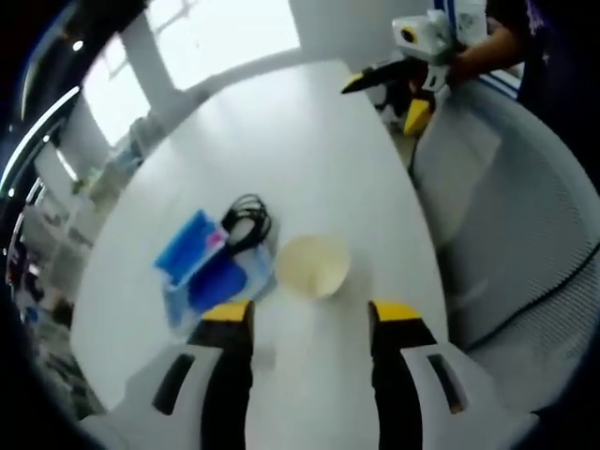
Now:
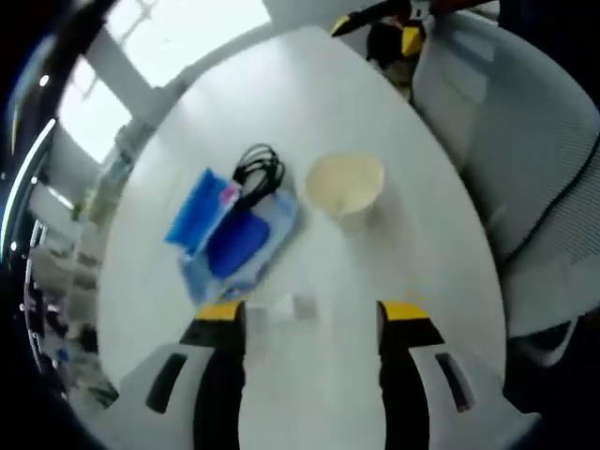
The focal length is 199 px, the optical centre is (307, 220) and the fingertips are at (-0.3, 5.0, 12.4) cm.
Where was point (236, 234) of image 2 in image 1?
[217, 276]
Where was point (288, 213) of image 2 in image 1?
[264, 272]
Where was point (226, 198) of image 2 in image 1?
[212, 242]
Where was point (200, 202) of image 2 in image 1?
[190, 238]
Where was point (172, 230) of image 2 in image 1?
[162, 256]
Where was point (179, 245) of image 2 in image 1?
[166, 272]
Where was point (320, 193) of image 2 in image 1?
[290, 270]
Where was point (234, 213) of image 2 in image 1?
[218, 257]
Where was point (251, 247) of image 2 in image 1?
[228, 293]
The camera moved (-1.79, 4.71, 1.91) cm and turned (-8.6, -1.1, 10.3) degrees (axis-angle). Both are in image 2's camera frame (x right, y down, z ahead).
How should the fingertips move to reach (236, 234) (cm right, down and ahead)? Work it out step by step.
Match in image 1: (217, 276)
Lens distortion: too large to triangulate
Estimated depth: about 26.7 cm
Right of the camera: about -10.0 cm
Down from the camera: about 2.0 cm
Offset = (right, down, depth) - fingertips = (-10.0, 2.0, 26.7) - (-0.3, 5.0, 12.4) = (-9.7, -3.0, 14.3) cm
Would closing now pinch that exact spot? no
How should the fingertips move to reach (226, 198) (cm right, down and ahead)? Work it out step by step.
Match in image 1: (212, 242)
Lens distortion: too large to triangulate
Estimated depth: about 25.9 cm
Right of the camera: about -11.3 cm
Down from the camera: about -3.1 cm
Offset = (right, down, depth) - fingertips = (-11.3, -3.1, 25.9) - (-0.3, 5.0, 12.4) = (-11.0, -8.1, 13.5) cm
Would closing now pinch that exact spot? no
